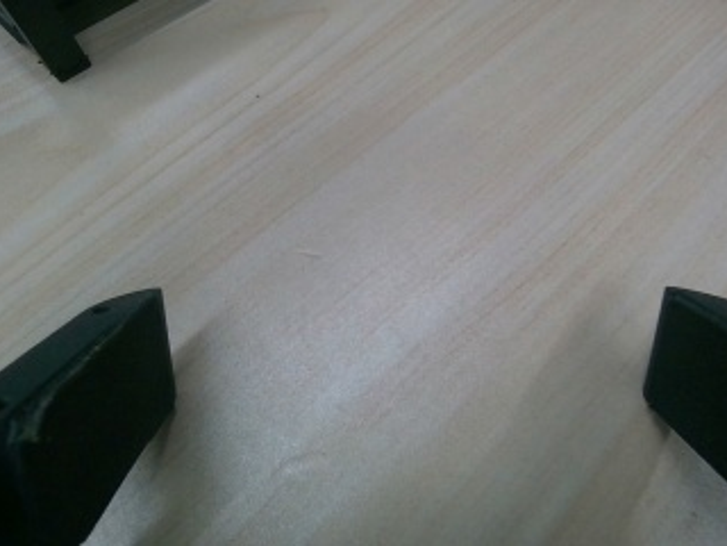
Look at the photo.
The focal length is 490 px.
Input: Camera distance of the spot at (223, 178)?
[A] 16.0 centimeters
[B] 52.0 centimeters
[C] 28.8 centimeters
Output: [A]
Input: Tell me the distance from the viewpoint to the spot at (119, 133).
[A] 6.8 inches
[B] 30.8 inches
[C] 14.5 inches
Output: [A]
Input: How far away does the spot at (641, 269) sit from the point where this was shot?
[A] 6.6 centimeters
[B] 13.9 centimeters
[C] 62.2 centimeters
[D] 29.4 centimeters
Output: [B]
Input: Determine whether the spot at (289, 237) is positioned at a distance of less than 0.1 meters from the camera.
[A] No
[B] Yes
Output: [A]
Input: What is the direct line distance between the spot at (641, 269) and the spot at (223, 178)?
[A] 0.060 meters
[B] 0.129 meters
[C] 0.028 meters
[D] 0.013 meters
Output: [B]
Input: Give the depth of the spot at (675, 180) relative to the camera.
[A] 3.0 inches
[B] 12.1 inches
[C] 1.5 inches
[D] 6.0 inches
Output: [D]
